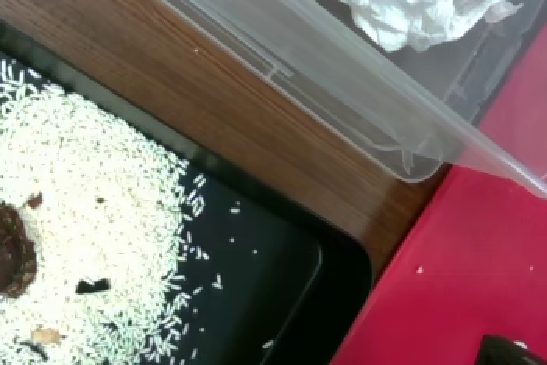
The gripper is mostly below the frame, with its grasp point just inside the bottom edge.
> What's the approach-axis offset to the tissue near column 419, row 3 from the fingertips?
7.4 inches
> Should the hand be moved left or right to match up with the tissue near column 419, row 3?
right
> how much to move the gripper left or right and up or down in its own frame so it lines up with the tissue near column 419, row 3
right 3.6 inches; up 1.7 inches
